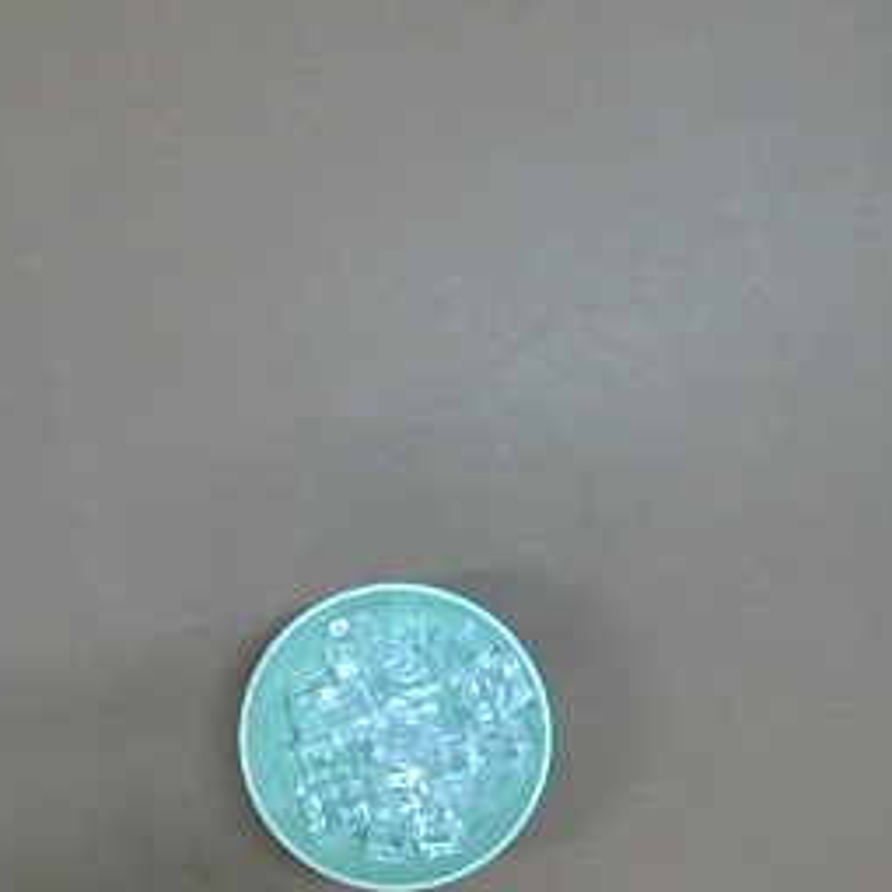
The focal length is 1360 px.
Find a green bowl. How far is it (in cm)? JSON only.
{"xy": [264, 736], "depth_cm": 59.9}
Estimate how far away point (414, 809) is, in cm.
60.2
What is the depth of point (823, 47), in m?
0.62
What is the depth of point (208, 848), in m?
0.64
